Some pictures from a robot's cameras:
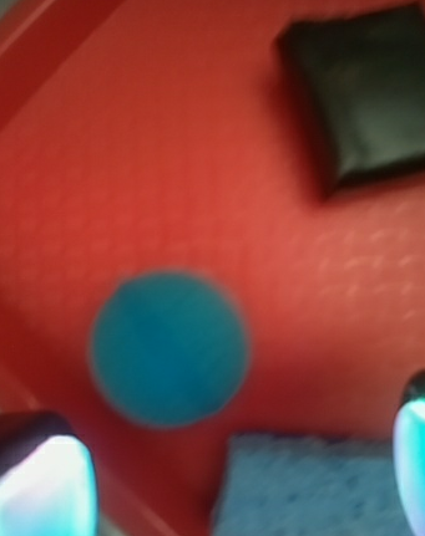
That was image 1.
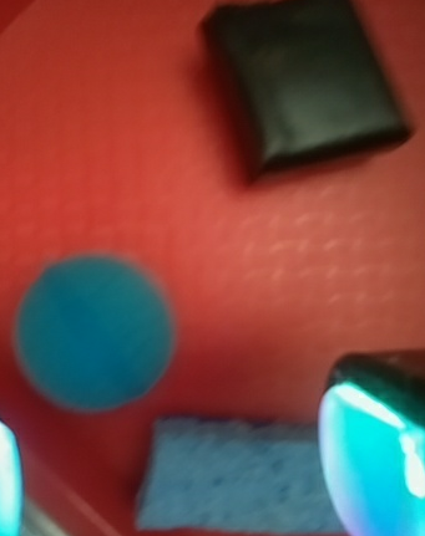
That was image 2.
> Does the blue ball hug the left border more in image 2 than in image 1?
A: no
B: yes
B
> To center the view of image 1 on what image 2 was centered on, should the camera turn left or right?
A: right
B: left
A
